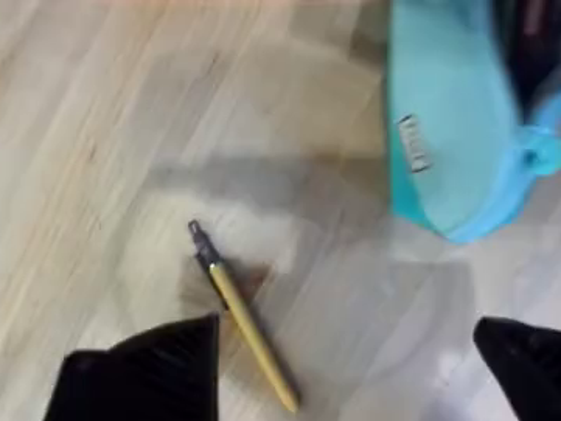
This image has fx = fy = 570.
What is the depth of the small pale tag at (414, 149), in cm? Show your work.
Real span ~ 3.4 cm
Endpoints: (405, 116), (421, 172)
Apparent span = sqrt((421 - 405)**2 + (172 - 116)**2) = 58 px
Depth = focal length * real span / apparent span = 570 * 3.4 / 58 = 33.4 cm
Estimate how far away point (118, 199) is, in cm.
39.3
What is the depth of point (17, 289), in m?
0.405
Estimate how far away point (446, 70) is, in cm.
29.2
